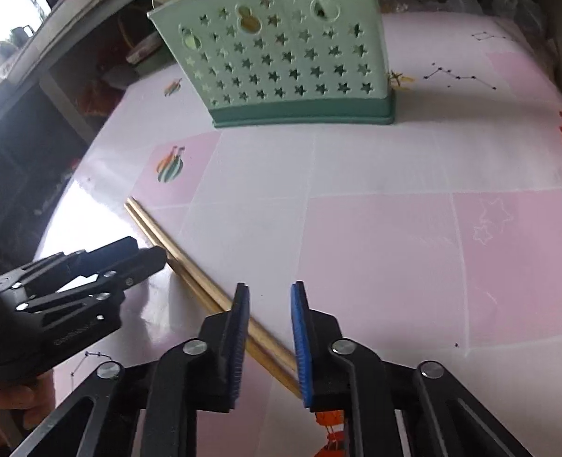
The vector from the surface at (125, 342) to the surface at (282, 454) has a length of 13 cm.
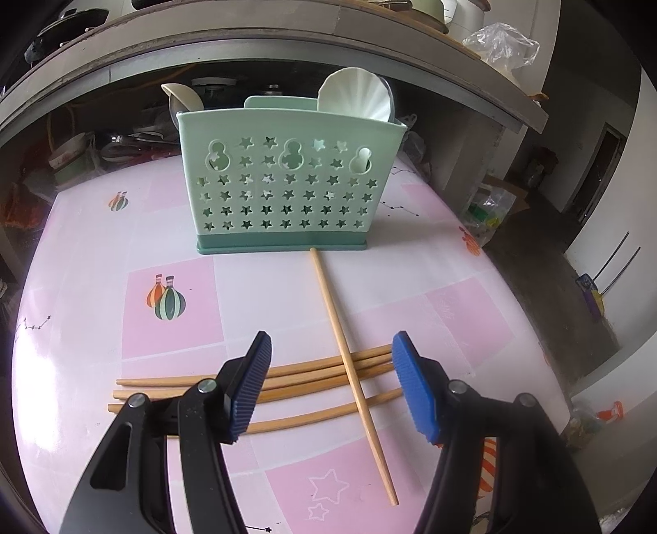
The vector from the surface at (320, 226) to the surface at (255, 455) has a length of 21 cm.
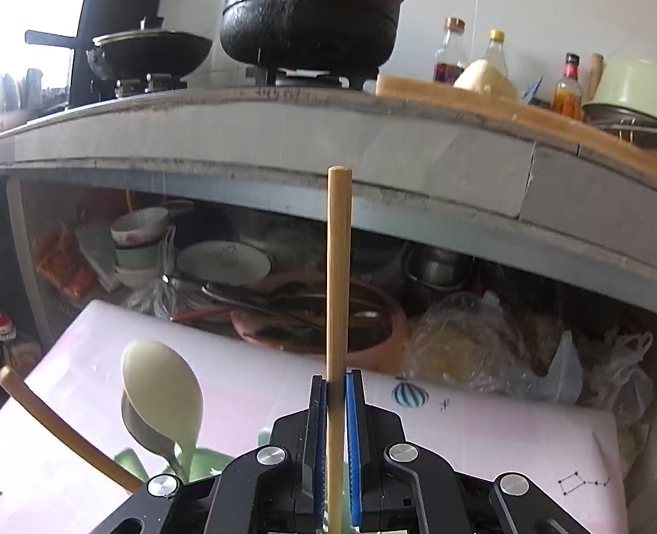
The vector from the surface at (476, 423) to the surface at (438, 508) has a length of 32 cm.
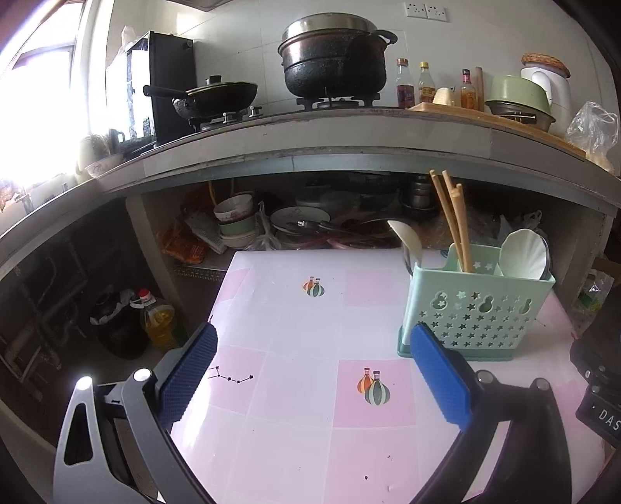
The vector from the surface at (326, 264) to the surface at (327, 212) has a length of 38 cm.
